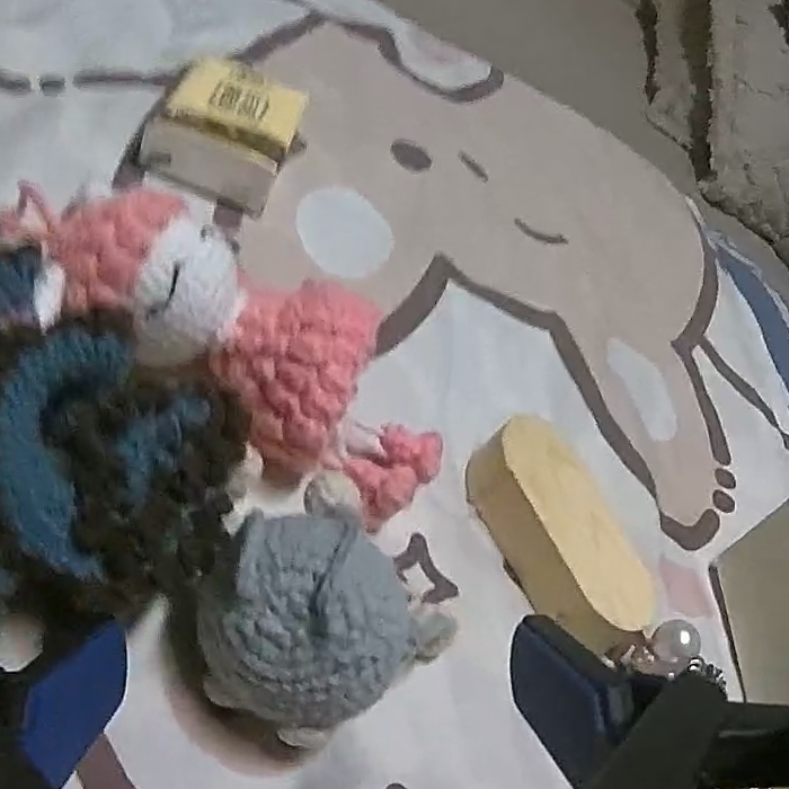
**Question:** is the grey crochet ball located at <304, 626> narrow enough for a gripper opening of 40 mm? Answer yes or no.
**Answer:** no

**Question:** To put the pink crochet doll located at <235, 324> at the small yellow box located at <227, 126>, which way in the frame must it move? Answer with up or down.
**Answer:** up

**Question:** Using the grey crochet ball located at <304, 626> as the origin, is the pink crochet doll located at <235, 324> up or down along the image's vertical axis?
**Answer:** up

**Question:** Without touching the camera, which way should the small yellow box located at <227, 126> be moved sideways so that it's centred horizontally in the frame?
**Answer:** right

